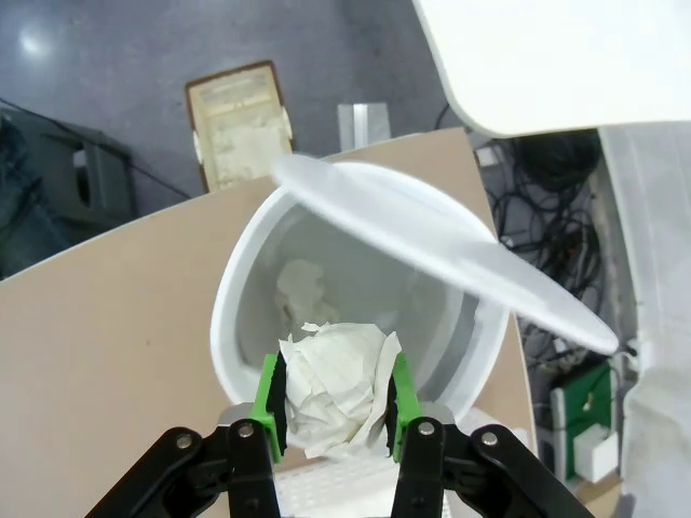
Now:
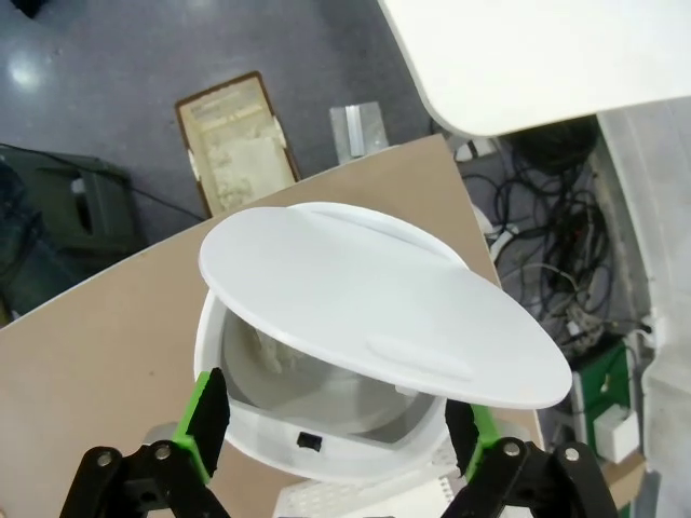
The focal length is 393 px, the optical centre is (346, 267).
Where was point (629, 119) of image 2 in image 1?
[632, 143]
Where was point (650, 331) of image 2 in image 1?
[635, 354]
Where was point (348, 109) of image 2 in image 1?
[356, 107]
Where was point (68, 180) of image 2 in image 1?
[71, 151]
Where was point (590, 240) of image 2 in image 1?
[582, 259]
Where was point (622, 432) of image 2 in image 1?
[601, 451]
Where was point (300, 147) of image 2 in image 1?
[305, 140]
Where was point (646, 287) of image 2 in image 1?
[634, 311]
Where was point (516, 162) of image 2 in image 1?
[517, 176]
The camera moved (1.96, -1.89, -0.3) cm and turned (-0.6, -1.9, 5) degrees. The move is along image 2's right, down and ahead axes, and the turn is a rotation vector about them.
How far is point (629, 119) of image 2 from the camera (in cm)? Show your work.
Same point in image 1: (632, 143)
Lens distortion: too large to triangulate
Depth by eye ~ 100.7 cm
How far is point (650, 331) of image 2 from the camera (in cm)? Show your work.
Same point in image 1: (635, 354)
Lens distortion: too large to triangulate
Depth by eye ~ 115.6 cm
